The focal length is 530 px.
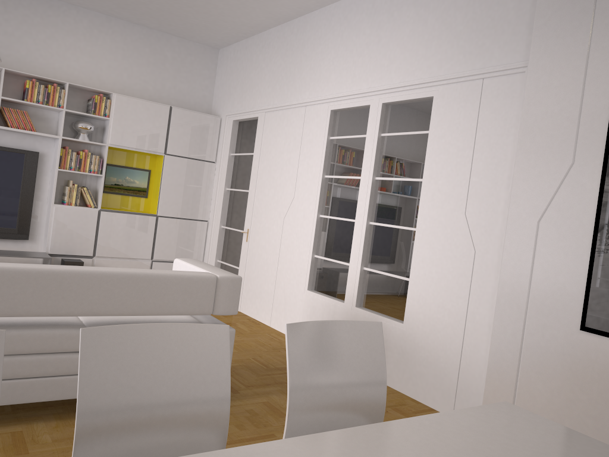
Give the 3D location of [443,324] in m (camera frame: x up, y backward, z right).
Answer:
(-0.79, -3.92, 1.03)

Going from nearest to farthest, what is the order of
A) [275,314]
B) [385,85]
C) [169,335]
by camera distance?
[169,335]
[385,85]
[275,314]

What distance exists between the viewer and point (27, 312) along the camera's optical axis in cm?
278

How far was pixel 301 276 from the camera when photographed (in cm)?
546

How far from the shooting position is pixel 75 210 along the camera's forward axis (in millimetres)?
6437

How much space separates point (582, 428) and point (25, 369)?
119 inches

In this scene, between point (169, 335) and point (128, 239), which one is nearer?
point (169, 335)

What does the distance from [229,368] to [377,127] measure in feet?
11.1

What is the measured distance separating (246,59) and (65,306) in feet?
16.0

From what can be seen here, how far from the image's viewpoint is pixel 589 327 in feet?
9.48

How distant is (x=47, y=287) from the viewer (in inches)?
111

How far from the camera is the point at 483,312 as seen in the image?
3.64 metres

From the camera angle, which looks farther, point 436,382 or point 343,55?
point 343,55

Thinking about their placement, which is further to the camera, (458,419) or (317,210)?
(317,210)

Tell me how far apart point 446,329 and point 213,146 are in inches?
180

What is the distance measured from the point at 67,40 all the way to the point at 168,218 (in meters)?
2.53

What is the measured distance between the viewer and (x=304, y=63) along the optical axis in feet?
19.1

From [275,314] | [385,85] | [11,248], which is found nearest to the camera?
[385,85]

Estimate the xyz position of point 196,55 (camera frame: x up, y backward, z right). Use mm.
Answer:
(2321, -7540, -1544)

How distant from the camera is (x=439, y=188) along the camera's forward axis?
4.07m

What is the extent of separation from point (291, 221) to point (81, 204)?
2919 mm

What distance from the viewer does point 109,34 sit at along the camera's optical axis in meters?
6.85

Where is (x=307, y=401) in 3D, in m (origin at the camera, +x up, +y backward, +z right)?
(-0.67, -1.91, 0.01)
